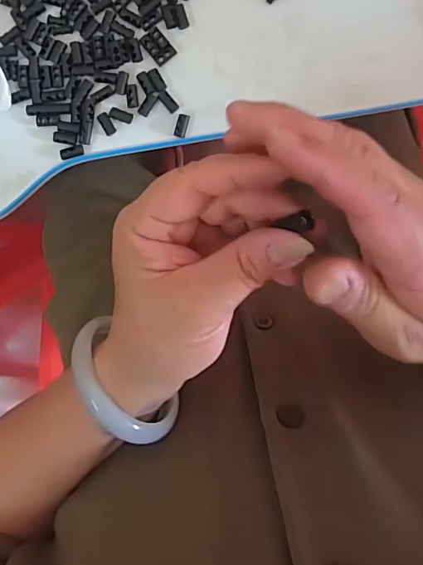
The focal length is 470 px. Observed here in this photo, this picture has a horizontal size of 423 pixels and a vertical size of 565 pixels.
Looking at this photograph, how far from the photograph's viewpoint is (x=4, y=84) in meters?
0.326

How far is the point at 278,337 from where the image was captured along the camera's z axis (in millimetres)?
320

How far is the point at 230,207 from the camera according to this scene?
0.206 metres

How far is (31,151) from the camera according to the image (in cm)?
35.0

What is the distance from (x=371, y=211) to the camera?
0.536 ft

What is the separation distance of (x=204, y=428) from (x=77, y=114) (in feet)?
0.780

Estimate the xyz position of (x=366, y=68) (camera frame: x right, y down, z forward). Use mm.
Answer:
(119, -173, 350)

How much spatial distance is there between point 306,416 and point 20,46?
32.7 centimetres

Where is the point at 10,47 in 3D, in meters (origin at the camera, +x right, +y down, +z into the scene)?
(-0.163, -0.192, 0.326)

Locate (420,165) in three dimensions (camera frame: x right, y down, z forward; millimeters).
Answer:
(211, -131, 490)

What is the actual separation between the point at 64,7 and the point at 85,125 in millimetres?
97

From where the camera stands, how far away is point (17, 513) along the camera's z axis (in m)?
0.292

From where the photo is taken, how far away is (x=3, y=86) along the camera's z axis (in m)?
0.326

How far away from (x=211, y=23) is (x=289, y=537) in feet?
1.055

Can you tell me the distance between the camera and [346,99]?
1.174 feet

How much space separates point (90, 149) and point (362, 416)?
254 mm

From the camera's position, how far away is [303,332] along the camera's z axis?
318mm
